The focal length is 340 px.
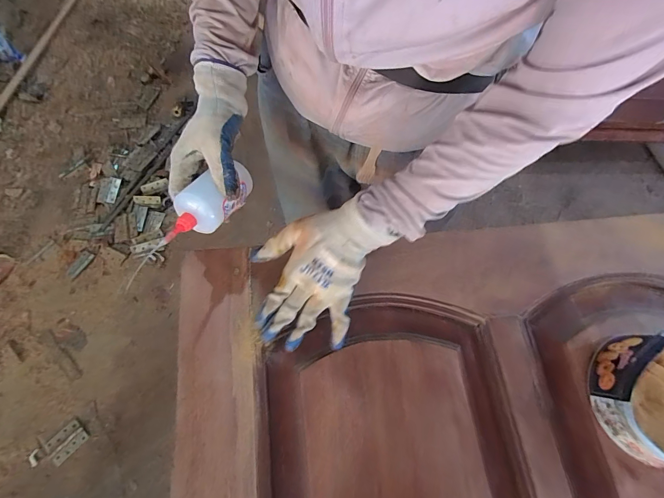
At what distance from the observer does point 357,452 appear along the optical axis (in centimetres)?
38.6

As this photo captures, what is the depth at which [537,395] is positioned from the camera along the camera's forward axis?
417mm

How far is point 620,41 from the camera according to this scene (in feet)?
0.683

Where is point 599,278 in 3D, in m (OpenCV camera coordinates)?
(0.372, 0.041, 0.477)

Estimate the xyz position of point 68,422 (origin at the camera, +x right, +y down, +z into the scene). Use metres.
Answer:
(-0.775, 0.511, 1.007)

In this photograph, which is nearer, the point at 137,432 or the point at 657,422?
the point at 657,422

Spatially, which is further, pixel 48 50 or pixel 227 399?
pixel 48 50

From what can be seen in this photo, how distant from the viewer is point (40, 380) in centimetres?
105.1

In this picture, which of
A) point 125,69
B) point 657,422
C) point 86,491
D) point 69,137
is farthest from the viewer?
point 125,69

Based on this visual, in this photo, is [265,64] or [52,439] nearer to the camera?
[265,64]

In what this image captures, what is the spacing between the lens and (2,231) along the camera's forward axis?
1202 millimetres

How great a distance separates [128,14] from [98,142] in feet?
2.412

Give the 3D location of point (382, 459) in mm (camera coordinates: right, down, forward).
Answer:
(57, 238, 386)

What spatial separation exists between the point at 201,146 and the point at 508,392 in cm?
46.2

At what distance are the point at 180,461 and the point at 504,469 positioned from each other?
364 mm

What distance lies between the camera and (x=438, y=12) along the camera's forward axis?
0.201m

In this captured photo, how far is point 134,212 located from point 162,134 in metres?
0.363

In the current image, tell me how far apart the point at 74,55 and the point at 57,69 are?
0.370ft

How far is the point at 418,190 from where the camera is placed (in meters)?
0.338

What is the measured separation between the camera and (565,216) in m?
1.343

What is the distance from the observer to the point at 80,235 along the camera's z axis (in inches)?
47.94

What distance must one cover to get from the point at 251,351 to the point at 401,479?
0.221 meters

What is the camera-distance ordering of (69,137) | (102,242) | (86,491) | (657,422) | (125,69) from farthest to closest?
1. (125,69)
2. (69,137)
3. (102,242)
4. (86,491)
5. (657,422)
